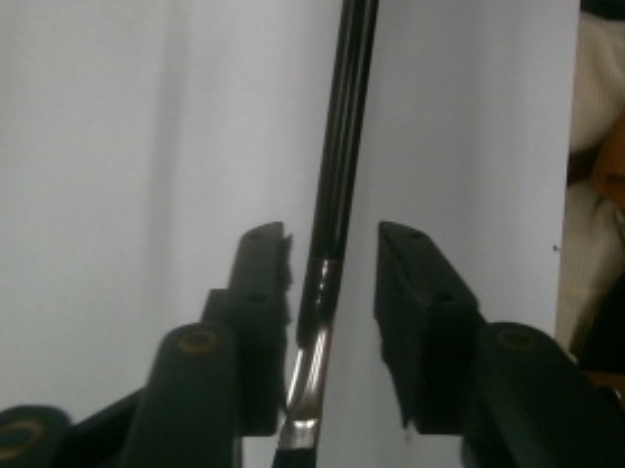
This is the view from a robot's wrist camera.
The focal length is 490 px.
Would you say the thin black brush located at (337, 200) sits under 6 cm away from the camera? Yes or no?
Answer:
no
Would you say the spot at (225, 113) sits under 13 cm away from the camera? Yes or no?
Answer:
no
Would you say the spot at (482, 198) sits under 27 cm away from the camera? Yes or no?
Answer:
yes
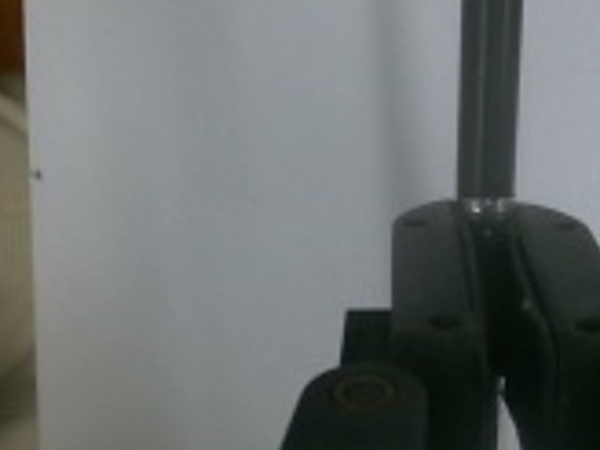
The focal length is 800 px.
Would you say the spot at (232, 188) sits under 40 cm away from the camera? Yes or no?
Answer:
yes
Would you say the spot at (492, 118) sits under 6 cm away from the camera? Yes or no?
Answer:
no
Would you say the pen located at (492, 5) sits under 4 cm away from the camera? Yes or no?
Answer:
no
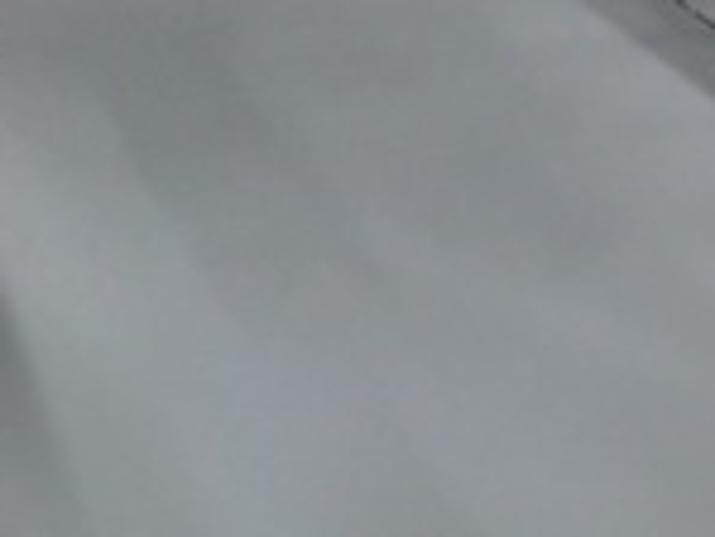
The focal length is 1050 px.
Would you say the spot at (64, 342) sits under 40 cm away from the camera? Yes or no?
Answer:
yes
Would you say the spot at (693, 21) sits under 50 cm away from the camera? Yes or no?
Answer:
yes
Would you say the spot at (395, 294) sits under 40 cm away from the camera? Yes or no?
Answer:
yes
